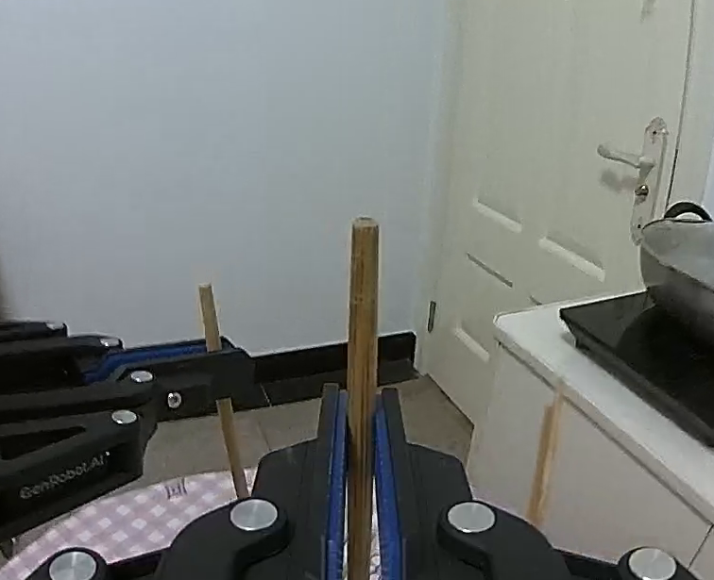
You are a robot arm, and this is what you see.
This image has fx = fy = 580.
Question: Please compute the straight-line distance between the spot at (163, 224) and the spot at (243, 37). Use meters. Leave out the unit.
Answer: 0.580

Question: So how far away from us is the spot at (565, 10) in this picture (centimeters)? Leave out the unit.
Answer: 116.7

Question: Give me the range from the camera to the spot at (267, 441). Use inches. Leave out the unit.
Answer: 65.7

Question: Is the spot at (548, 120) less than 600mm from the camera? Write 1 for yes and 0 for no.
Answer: 0

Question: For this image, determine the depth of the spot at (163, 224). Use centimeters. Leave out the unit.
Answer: 161.7

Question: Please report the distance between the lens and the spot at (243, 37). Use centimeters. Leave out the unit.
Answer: 147.8

